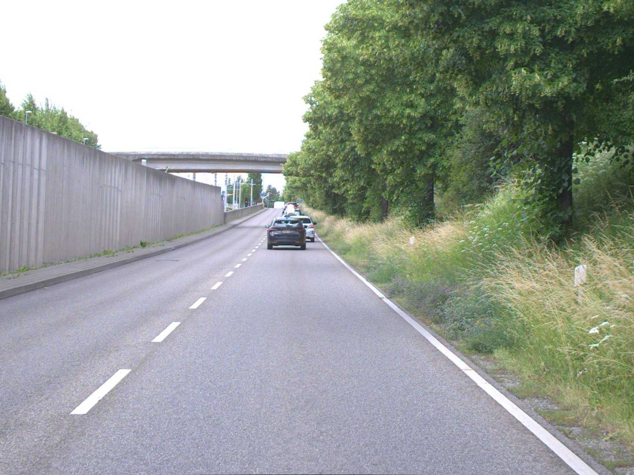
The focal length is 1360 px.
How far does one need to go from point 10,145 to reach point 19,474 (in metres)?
20.4

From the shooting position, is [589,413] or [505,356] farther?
[505,356]

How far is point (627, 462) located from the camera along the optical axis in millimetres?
8792

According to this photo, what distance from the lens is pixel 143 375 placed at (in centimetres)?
1306

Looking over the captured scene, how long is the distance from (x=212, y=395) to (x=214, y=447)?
2.61m

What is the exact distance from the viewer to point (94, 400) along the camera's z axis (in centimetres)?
1131

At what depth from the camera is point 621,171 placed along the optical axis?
25.7 m

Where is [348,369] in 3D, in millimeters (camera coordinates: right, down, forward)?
(319, 1325, 13772)

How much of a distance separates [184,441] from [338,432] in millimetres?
1183

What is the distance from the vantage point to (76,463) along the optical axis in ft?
27.9

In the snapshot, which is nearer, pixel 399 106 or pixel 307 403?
pixel 307 403

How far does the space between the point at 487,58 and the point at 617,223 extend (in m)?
2.98

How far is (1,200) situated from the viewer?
27053mm

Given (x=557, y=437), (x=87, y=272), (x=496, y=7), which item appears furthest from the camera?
(x=87, y=272)

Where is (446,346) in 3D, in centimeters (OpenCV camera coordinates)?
(156, 131, 1637)

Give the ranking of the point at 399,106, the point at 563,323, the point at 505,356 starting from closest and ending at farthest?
the point at 563,323 < the point at 505,356 < the point at 399,106

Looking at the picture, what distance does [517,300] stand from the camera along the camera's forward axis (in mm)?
14247

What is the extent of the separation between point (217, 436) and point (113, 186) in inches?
1356

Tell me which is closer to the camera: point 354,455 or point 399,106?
point 354,455

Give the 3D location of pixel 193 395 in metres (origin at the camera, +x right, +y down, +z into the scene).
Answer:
(-1.07, 1.35, 11.69)

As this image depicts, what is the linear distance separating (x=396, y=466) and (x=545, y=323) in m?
6.26

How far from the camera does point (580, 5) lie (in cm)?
1842

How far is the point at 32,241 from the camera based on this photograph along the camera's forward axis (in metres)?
30.5
